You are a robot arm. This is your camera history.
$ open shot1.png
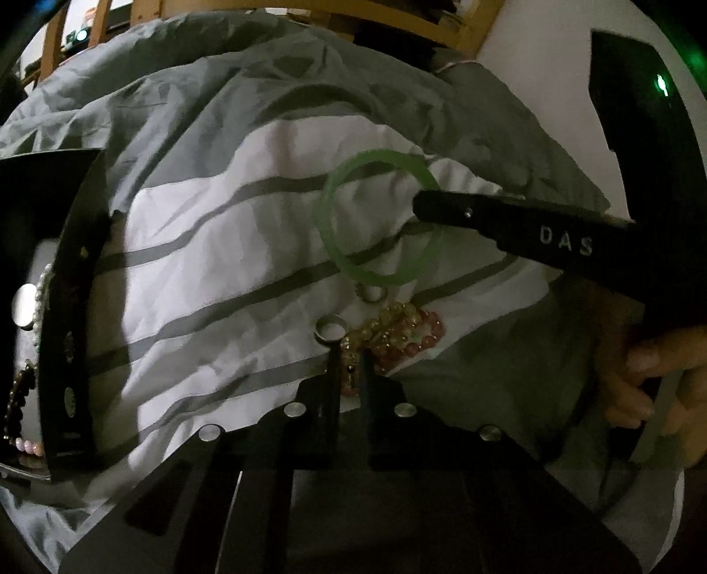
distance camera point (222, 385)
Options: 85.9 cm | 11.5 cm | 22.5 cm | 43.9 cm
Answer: 11.5 cm
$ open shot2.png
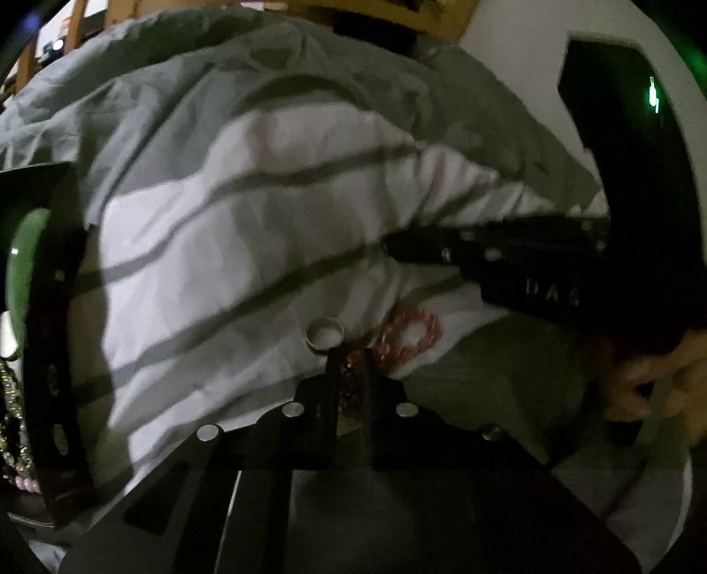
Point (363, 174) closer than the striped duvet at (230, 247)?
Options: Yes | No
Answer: No
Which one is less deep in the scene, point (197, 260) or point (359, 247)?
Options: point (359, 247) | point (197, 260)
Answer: point (197, 260)
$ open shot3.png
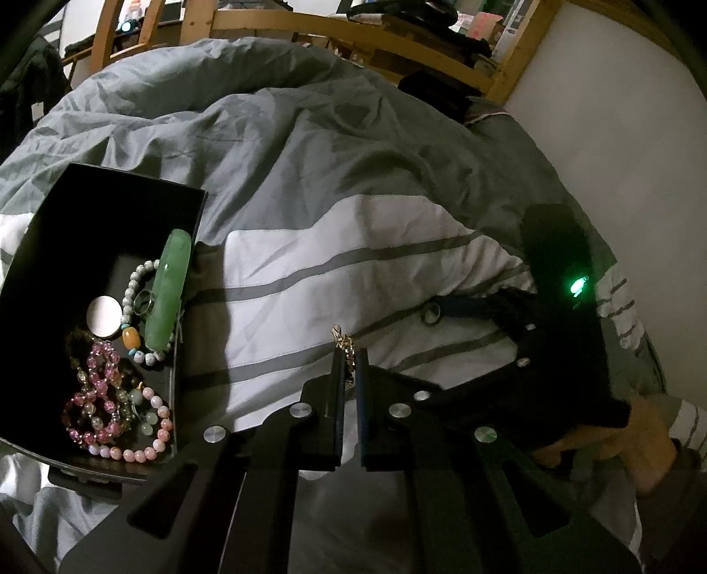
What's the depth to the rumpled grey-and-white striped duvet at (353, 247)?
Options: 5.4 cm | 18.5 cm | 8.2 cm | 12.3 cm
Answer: 18.5 cm
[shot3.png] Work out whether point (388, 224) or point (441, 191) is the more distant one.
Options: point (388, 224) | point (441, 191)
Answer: point (441, 191)
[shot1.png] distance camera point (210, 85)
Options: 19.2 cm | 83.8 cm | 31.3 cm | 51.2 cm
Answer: 19.2 cm
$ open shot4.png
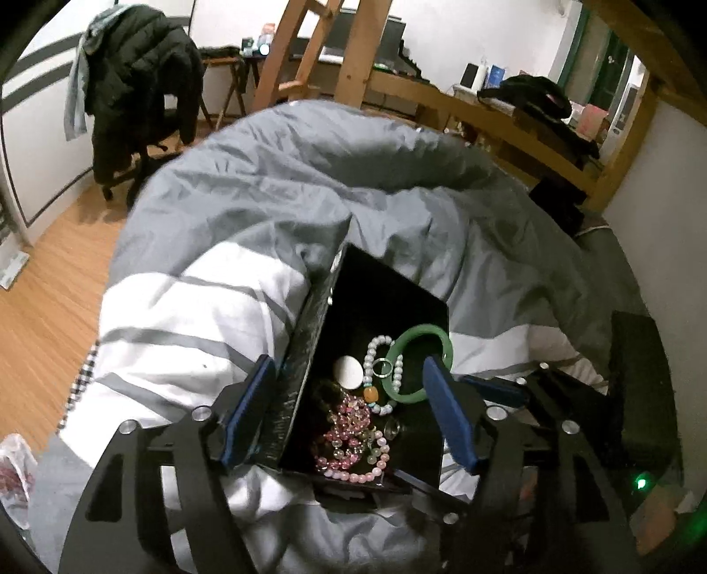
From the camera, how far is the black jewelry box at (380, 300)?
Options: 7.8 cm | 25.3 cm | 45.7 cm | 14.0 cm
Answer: 25.3 cm
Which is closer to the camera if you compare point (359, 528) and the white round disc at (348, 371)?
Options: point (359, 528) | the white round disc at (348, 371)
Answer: point (359, 528)
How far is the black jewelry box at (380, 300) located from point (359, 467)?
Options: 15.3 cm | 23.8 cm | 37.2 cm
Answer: 15.3 cm
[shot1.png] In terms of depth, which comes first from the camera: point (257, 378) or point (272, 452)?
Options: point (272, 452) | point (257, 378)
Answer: point (272, 452)
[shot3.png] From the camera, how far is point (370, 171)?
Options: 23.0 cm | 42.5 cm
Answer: 23.0 cm
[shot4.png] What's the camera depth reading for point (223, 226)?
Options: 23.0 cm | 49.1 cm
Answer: 23.0 cm
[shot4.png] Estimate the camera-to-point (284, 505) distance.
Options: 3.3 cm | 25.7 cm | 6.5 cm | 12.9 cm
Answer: 12.9 cm
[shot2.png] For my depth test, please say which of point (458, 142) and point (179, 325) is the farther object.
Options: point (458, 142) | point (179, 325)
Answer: point (458, 142)
